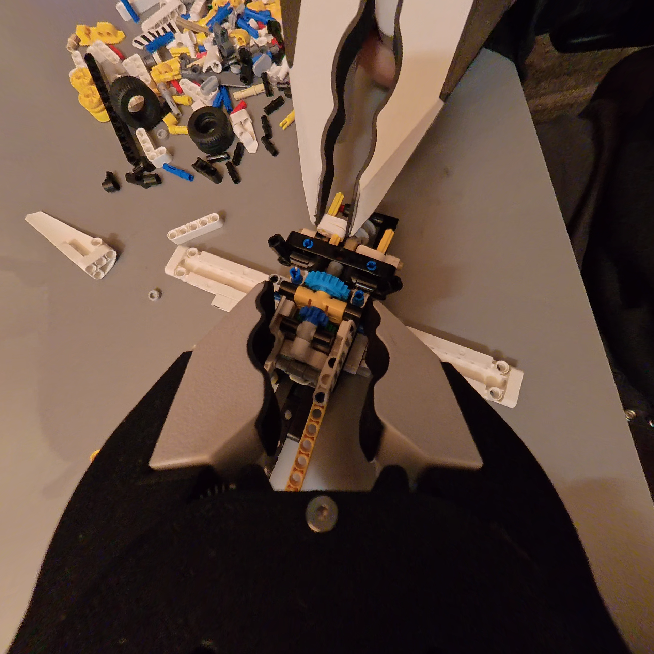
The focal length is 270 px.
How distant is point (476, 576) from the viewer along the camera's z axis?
4.3 centimetres

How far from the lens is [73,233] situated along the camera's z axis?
207 millimetres

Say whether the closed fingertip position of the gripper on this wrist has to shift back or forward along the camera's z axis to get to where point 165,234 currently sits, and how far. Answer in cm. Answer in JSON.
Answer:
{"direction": "forward", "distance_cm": 5.0}

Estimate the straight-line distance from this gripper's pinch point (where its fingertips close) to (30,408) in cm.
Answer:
22.5

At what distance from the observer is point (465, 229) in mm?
182

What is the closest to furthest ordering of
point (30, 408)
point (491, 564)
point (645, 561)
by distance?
point (491, 564), point (645, 561), point (30, 408)

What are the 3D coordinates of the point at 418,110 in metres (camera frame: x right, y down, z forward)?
(0.038, -0.090, 0.114)

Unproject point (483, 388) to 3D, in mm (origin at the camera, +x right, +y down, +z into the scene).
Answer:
(92, 36, 161)

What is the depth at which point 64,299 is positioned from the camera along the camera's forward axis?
203 mm

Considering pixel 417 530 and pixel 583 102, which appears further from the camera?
pixel 583 102

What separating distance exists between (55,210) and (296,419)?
251 mm

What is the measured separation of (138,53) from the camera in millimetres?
227

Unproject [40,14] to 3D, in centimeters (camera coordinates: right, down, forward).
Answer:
(-25.5, -27.8, 24.4)

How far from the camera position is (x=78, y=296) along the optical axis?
7.96 inches

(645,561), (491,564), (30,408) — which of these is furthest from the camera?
(30,408)

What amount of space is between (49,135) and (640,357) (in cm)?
49.3

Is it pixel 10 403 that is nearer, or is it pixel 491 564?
pixel 491 564

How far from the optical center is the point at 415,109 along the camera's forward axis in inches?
4.49

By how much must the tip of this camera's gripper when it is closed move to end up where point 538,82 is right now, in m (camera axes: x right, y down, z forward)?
(0.712, -0.811, 0.773)

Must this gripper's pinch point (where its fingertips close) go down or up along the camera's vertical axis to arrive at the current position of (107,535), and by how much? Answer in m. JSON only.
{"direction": "down", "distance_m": 0.053}

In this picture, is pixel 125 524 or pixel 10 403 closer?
pixel 125 524

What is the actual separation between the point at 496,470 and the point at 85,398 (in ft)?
0.798

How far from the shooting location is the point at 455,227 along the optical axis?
182 millimetres

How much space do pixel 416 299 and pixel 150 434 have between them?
0.513 feet

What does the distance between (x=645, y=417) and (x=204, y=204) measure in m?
0.384

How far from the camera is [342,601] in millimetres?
41

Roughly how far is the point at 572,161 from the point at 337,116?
10.66 inches
